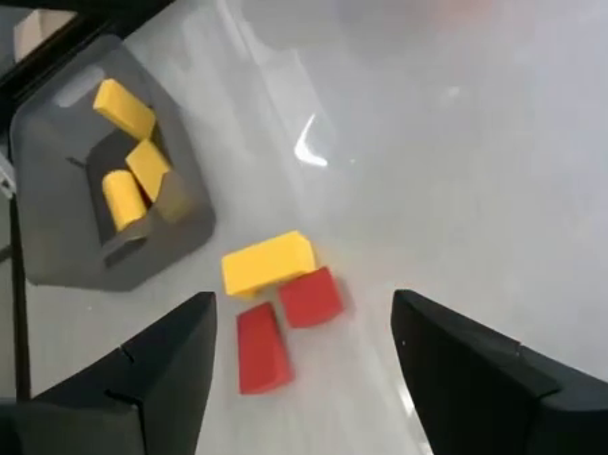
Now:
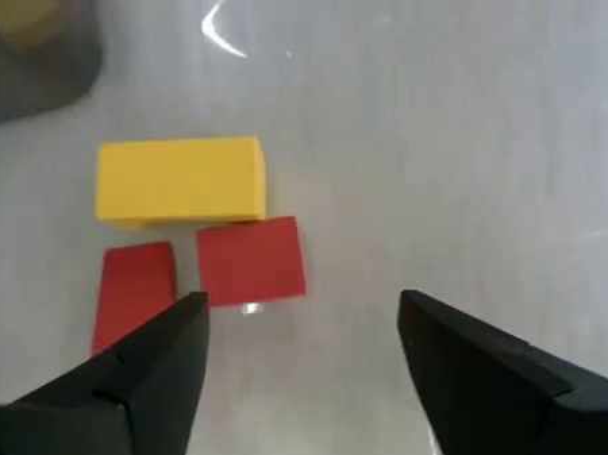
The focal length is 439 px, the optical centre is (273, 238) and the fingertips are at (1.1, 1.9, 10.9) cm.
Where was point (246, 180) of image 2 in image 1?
[293, 252]
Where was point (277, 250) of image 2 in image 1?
[321, 288]
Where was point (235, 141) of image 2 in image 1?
[287, 235]
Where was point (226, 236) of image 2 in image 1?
[293, 288]
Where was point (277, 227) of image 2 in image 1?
[318, 275]
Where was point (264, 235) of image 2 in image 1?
[312, 282]
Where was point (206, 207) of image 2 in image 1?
[278, 273]
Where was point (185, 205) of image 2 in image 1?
[267, 274]
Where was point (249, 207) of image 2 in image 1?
[298, 266]
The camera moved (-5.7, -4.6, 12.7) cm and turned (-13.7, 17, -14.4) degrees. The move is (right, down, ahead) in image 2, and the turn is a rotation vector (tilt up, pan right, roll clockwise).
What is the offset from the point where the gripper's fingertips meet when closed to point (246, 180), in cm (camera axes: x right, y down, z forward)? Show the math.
In image 1: (293, 252)
Lens distortion: small
Corrected for the turn = (293, 252) rotated by (13.7, -17, 14.4) degrees = (170, 133)
Disparity in x = 170 - 246 = -76 px
Pixels from centre = 170 - 273 = -103 px
Depth = (focal length * move right - pixels from centre * move ahead) / disparity = (439 * (-5.7) - (-103) * 12.7) / (-76) = (-2502.3 - (-1308.1)) / (-76) = -1194.2 / (-76) = 15.7 cm
Right of the camera = (x - centre x) * depth / focal length = (246 - 273) * 15.7 / 439 = -1.0 cm
Down from the camera = (y - centre y) * depth / focal length = (180 - 238) * 15.7 / 439 = -2.1 cm
Offset = (right, down, depth) - fingertips = (-1.0, -2.1, 15.7) - (1.1, 1.9, 10.9) = (-2.1, -4.0, 4.8) cm
Would the fingertips close on that exact spot? no
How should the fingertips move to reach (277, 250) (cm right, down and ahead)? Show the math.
In image 1: (321, 288)
Lens distortion: small
Corrected for the turn = (321, 288) rotated by (13.7, -17, 14.4) degrees = (190, 177)
Disparity in x = 190 - 277 = -87 px
Pixels from centre = 190 - 273 = -83 px
Depth = (focal length * move right - pixels from centre * move ahead) / disparity = (439 * (-5.7) - (-83) * 12.7) / (-87) = (-2502.3 - (-1054.1)) / (-87) = -1448.2 / (-87) = 16.6 cm
Right of the camera = (x - centre x) * depth / focal length = (277 - 273) * 16.6 / 439 = 0.2 cm
Down from the camera = (y - centre y) * depth / focal length = (250 - 238) * 16.6 / 439 = 0.5 cm
Offset = (right, down, depth) - fingertips = (0.2, 0.5, 16.6) - (1.1, 1.9, 10.9) = (-0.9, -1.4, 5.7) cm
Would the fingertips close on that exact spot? no
